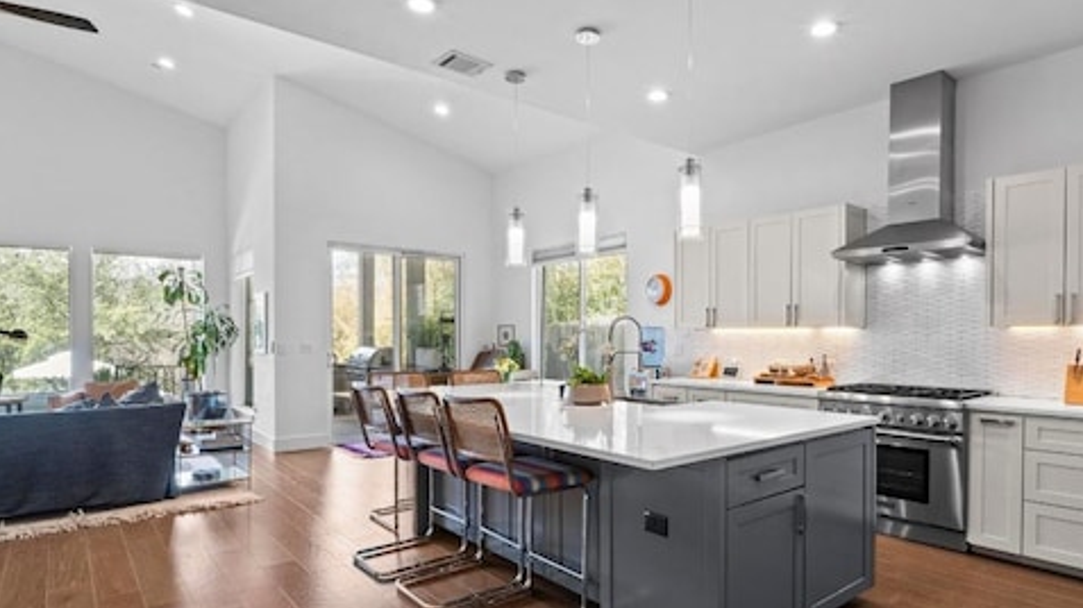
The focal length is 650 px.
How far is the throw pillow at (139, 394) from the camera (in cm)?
471.9
